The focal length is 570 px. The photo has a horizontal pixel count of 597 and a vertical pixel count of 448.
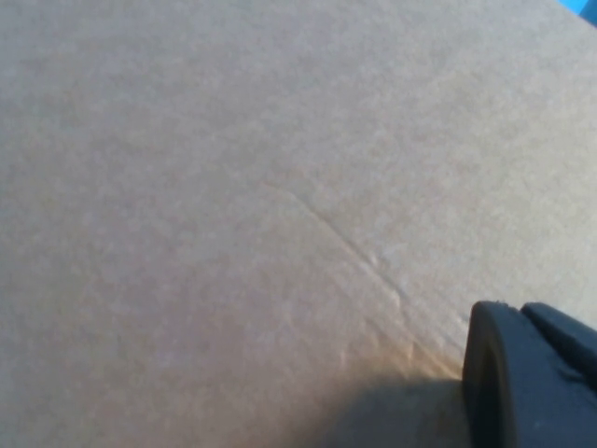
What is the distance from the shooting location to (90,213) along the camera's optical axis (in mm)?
137

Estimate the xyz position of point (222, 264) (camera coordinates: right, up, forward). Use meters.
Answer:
(-0.019, -0.008, 0.137)

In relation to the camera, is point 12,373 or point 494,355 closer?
point 494,355

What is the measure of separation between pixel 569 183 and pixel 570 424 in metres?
0.13

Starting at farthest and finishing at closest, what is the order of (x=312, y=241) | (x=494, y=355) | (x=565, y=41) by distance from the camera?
1. (x=565, y=41)
2. (x=312, y=241)
3. (x=494, y=355)

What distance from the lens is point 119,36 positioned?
0.17 metres

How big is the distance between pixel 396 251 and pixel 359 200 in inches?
0.72

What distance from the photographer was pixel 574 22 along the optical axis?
0.23 m

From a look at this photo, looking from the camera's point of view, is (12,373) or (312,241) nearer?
(12,373)

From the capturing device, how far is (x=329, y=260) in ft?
0.47

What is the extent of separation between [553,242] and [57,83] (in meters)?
0.15

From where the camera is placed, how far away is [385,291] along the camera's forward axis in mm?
142

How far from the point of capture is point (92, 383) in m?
0.12

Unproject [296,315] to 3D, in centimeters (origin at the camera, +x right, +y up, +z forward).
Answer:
(-0.1, -2.0, 13.3)

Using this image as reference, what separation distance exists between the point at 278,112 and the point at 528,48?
0.11m

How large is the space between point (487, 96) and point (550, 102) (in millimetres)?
24

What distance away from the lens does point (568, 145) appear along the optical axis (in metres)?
0.19

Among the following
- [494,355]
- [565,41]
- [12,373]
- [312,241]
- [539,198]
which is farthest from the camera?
[565,41]

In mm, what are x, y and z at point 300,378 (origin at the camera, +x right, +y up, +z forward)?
(0, -33, 125)

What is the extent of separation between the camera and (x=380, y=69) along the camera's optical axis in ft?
0.63

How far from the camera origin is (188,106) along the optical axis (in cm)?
16.3

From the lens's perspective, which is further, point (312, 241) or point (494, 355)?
point (312, 241)

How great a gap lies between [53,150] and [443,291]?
0.10 meters
